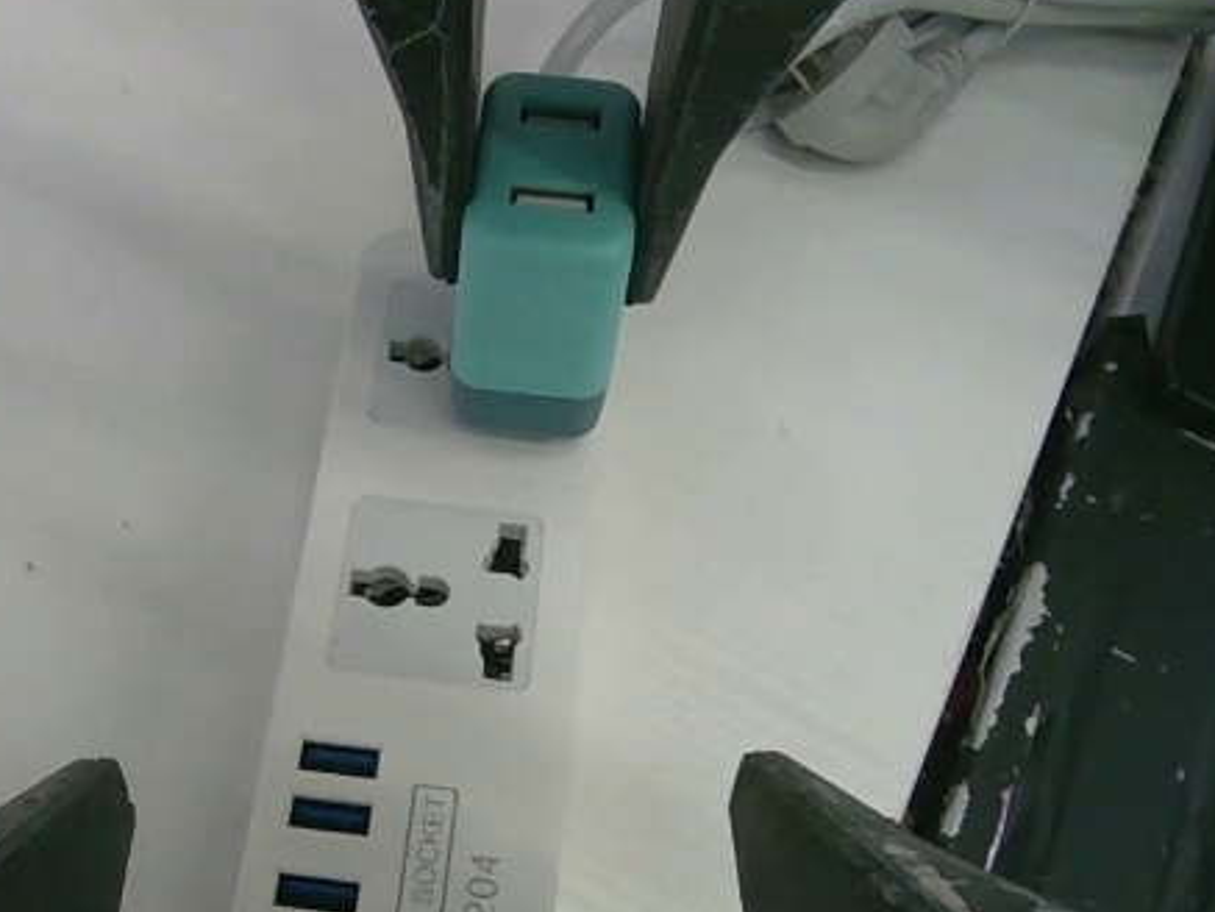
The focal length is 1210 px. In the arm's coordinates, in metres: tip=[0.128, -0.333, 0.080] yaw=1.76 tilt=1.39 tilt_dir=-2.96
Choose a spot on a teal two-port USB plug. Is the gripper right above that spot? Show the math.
Teal two-port USB plug: pixel (535, 254)
Spot straight below the gripper: (425, 880)
Error right in the picture ≈ 0.015 m
Error up in the picture ≈ 0.079 m
Picture right, in the arm's axes = (cos(yaw), sin(yaw)) = (cos(1.76), sin(1.76)) = (-0.188, 0.982)
Picture up, in the arm's axes = (-sin(yaw), cos(yaw)) = (-0.982, -0.188)
Move = error right × picture right + error up × picture up = 0.015 × (-0.188, 0.982) + 0.079 × (-0.982, -0.188) = (-0.080, 0.000) m
Target = tip + move = (0.128, -0.333) + (-0.080, 0.000) = (0.048, -0.333) m
Length of the move = √((-0.080)² + 0.000²) = 0.080 m
Lined up (within 0.02 m)? 0.080 ≥ 0.02, so no
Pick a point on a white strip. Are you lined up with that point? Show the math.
White strip: pixel (432, 601)
Spot straight below the gripper: (425, 880)
Error right in the picture ≈ 0.001 m
Error up in the picture ≈ 0.050 m
Picture right, in the arm's axes = (cos(yaw), sin(yaw)) = (cos(1.76), sin(1.76)) = (-0.188, 0.982)
Picture up, in the arm's axes = (-sin(yaw), cos(yaw)) = (-0.982, -0.188)
Move = error right × picture right + error up × picture up = 0.001 × (-0.188, 0.982) + 0.050 × (-0.982, -0.188) = (-0.049, -0.008) m
Target = tip + move = (0.128, -0.333) + (-0.049, -0.008) = (0.079, -0.341) m
Length of the move = √((-0.049)² + (-0.008)²) = 0.050 m
Lined up (within 0.02 m)? 0.050 ≥ 0.02, so no
